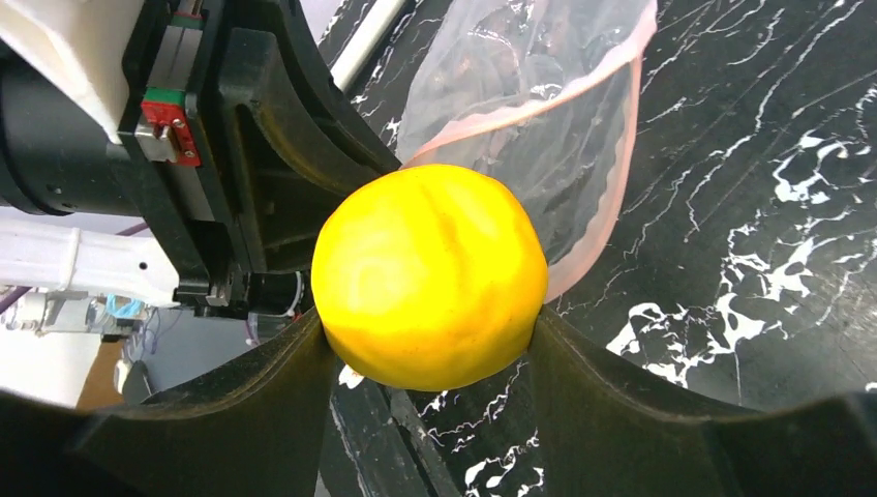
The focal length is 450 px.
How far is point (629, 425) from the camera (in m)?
0.067
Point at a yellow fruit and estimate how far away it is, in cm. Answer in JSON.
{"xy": [430, 273], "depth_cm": 11.5}
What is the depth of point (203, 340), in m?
0.697
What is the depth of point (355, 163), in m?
0.152
